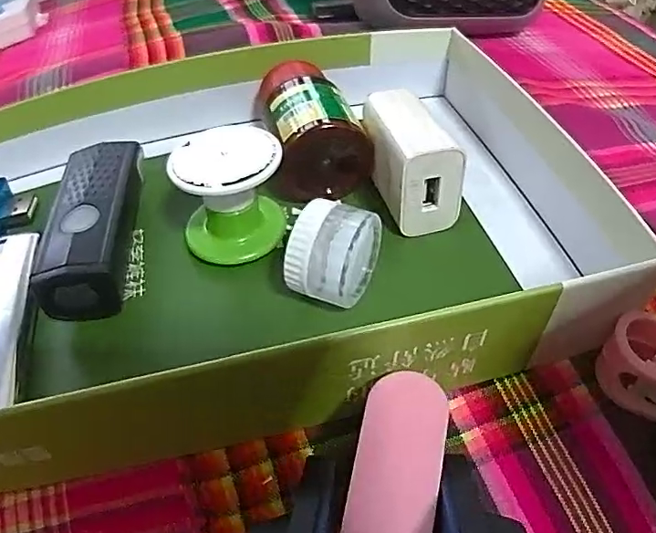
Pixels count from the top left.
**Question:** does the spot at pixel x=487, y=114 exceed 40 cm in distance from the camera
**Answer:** No.

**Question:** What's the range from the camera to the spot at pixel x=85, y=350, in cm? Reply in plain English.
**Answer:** In camera coordinates, the spot at pixel x=85, y=350 has a depth of 15.2 cm.

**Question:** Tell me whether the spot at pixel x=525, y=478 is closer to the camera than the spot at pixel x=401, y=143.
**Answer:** Yes.

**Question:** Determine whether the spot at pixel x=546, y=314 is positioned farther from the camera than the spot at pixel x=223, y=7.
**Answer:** No.

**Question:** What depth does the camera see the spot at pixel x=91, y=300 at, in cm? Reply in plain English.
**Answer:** The estimated depth of the spot at pixel x=91, y=300 from the camera is 15.2 cm.

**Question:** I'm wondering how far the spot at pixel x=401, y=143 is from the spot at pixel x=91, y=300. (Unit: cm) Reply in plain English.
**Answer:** Going straight from the spot at pixel x=91, y=300 to the spot at pixel x=401, y=143 covers 10.1 cm.

